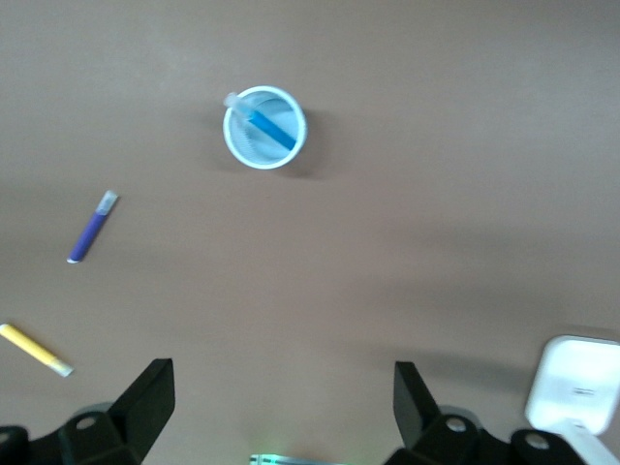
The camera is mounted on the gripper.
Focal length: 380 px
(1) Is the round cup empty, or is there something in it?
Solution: It has something in it
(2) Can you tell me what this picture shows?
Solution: A robot's black gripper fingers hover over a plain greyish-brown surface with a round cup holding a blue marker, two more markers lying loose, a white rounded object at the right and part of a teal item at the bottom edge.
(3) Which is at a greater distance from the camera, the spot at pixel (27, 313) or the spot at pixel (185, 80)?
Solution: The spot at pixel (27, 313).
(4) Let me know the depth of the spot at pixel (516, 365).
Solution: 0.587 m.
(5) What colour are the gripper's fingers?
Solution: Black
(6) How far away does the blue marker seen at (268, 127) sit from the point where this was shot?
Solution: 0.451 m.
